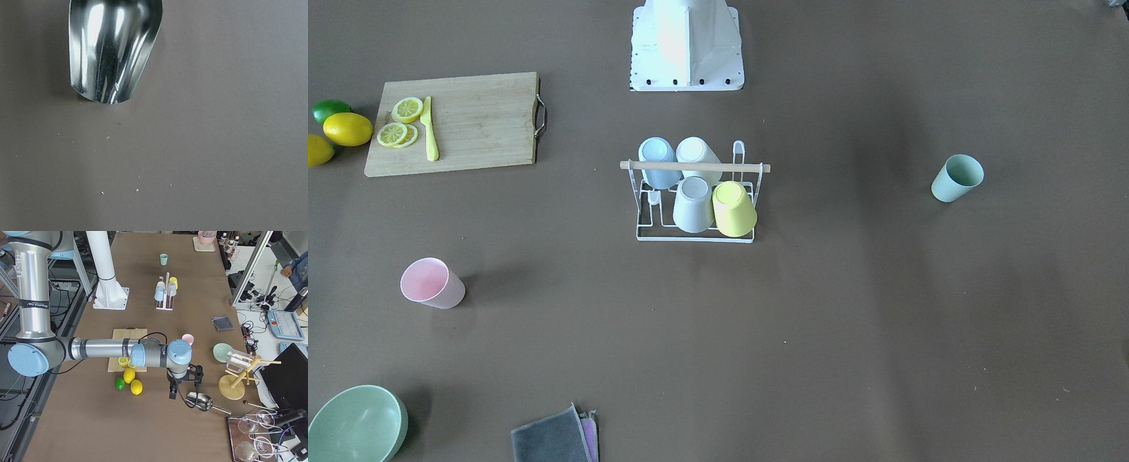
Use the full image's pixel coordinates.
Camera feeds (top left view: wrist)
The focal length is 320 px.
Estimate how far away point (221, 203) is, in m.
0.358
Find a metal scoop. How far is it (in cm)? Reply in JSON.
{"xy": [113, 41], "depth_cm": 34.2}
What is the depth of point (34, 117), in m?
0.367
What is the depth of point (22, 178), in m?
0.365
